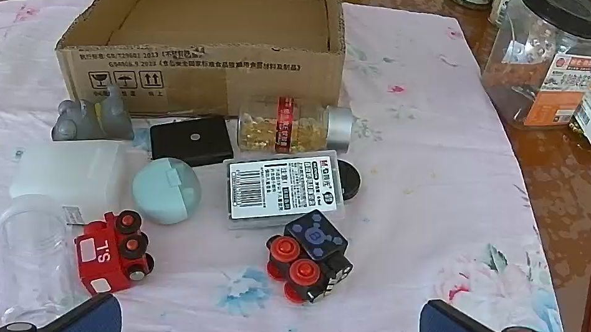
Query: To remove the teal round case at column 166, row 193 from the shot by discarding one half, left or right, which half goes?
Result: Left.
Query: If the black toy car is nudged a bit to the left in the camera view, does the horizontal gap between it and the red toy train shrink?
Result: Yes.
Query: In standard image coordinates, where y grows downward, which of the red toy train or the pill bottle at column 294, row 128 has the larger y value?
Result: The red toy train.
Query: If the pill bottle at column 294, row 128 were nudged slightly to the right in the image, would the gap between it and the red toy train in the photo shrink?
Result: No.
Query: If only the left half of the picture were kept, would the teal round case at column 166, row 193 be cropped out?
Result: No.
